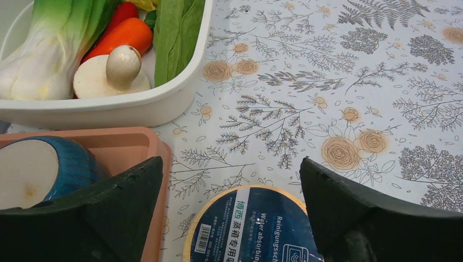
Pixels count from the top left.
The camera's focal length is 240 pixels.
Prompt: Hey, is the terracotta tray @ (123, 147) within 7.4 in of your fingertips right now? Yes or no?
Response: yes

